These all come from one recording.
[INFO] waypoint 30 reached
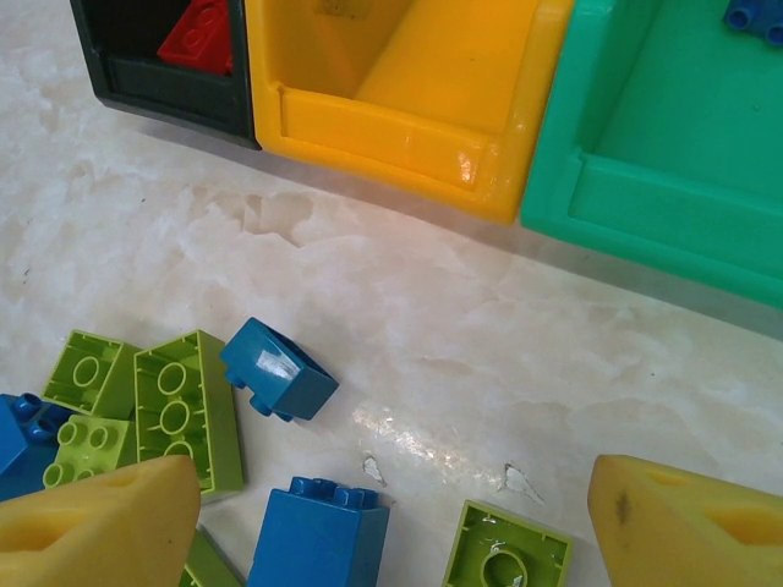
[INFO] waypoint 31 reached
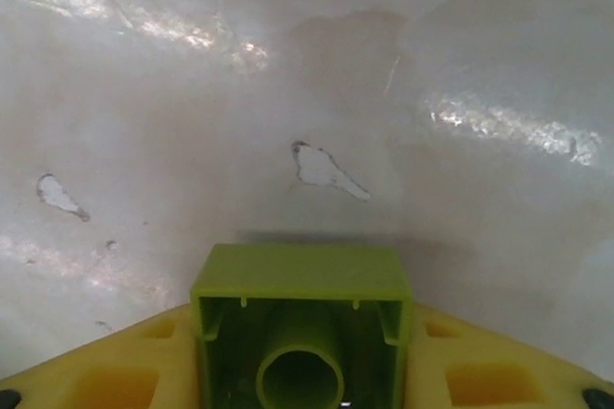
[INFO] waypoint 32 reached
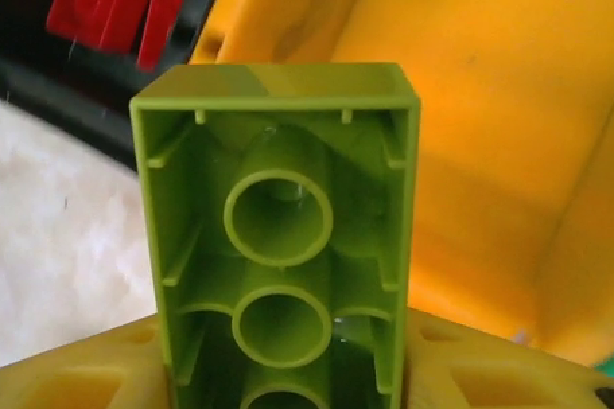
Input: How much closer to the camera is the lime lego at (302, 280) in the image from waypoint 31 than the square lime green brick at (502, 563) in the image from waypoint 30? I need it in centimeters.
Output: 6.0
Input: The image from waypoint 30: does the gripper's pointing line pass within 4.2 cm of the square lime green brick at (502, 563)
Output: No
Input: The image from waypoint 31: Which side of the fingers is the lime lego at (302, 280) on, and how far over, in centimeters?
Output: 0.2 right
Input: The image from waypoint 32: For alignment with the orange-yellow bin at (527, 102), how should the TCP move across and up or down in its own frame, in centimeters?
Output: 8.5 right; 0.2 up
